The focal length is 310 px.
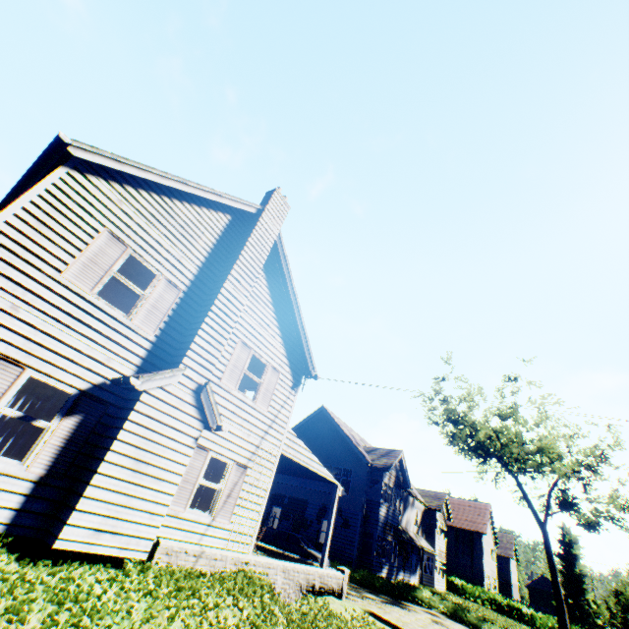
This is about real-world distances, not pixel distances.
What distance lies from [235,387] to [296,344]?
12.3 ft

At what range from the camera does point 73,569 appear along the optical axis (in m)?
5.84

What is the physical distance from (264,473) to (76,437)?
6174 mm

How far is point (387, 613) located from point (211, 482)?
410 inches

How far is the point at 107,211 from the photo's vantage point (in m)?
7.84

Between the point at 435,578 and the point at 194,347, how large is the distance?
36.6 m

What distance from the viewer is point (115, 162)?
775 cm

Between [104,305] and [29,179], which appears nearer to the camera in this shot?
[104,305]

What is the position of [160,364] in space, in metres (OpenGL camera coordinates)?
(-4.13, -1.33, -8.44)

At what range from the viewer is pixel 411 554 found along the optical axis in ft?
96.7

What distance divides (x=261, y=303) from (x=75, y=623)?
29.6 ft

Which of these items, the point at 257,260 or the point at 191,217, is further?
the point at 257,260

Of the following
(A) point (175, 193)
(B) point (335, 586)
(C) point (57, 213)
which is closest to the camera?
(C) point (57, 213)

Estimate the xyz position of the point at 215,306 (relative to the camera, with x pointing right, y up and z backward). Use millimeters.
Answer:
(-2971, 251, -9461)

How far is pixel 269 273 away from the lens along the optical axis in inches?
498

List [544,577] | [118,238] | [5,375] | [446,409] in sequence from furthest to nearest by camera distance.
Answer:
1. [544,577]
2. [446,409]
3. [118,238]
4. [5,375]

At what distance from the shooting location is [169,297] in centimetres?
888

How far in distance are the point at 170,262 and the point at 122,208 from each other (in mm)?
1760

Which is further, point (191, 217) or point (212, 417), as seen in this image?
point (191, 217)

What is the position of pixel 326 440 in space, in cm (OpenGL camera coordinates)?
(109, -1119, -2788)

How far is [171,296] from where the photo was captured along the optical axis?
8922mm

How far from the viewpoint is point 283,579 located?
10805 millimetres

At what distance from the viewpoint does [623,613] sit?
100 ft
